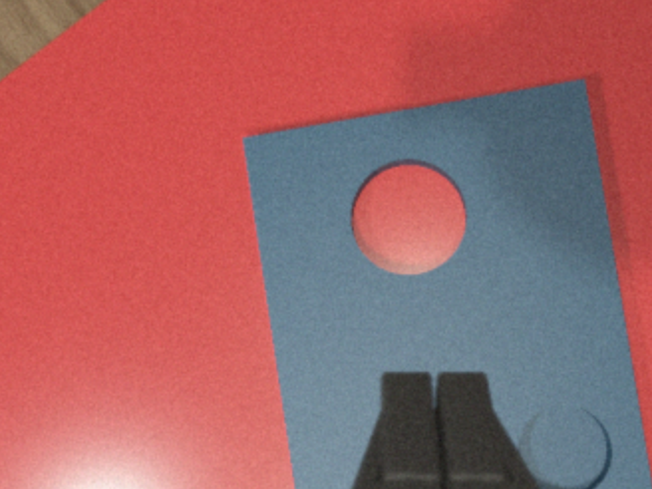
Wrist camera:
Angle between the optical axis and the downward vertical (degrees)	10 degrees
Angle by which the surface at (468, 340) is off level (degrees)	0 degrees
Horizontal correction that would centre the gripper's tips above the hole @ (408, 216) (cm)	7 centimeters
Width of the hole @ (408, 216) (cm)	5 centimeters
